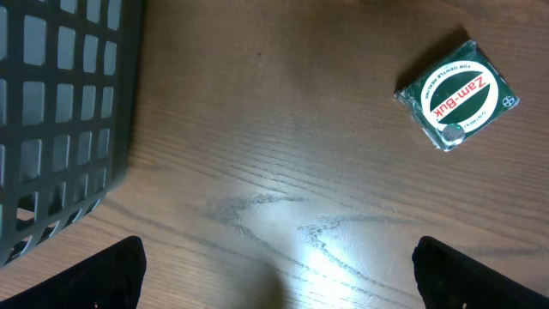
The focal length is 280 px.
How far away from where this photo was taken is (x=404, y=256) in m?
0.27

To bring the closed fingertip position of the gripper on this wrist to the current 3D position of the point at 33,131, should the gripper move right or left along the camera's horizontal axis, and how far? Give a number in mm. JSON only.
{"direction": "left", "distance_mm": 148}

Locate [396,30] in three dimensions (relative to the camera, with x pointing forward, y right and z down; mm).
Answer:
(236, 103, -107)

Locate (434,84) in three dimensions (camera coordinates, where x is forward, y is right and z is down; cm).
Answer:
(21.6, 12.3, -5.5)

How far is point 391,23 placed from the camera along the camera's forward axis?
0.24 m

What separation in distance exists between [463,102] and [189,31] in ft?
0.81

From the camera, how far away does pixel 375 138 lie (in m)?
0.25

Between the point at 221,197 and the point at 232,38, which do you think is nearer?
the point at 232,38

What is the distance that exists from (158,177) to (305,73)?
188 mm

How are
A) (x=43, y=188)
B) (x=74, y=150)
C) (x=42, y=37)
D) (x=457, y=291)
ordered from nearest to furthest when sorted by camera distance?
1. (x=457, y=291)
2. (x=42, y=37)
3. (x=43, y=188)
4. (x=74, y=150)

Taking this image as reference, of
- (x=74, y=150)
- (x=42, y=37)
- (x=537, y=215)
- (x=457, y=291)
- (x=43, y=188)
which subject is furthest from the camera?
(x=537, y=215)

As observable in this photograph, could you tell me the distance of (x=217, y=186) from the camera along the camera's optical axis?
28.9 centimetres

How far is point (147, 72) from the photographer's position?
281mm

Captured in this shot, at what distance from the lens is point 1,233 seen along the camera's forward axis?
0.521 feet

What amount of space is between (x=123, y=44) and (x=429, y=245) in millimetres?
271

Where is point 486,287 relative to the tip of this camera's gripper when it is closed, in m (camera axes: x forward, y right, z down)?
(-0.032, 0.049, -0.004)

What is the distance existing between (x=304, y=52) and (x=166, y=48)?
136 millimetres

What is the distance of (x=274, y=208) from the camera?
0.28 metres

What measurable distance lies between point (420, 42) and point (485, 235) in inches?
7.21

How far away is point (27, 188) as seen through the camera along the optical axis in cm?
17.1

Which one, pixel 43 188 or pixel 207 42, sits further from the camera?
pixel 207 42

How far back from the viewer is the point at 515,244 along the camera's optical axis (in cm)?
24.8

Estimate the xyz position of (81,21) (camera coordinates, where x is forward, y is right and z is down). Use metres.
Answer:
(0.190, -0.134, -0.092)

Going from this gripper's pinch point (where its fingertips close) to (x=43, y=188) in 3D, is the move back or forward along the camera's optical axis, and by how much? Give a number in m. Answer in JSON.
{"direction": "forward", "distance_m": 0.089}

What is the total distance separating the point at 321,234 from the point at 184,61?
219 mm

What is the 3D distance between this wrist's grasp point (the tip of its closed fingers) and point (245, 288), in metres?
0.24
